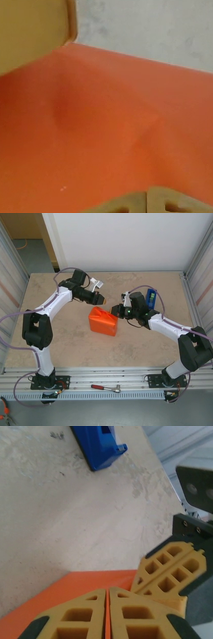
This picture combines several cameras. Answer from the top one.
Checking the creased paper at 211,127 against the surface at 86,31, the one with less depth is the creased paper at 211,127.
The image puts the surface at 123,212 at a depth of 8.5 centimetres.
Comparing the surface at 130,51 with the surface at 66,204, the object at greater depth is the surface at 130,51.
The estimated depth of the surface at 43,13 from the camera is 9.2 centimetres.
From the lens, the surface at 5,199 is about 13.2 centimetres away.
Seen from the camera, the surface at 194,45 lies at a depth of 31.4 centimetres.
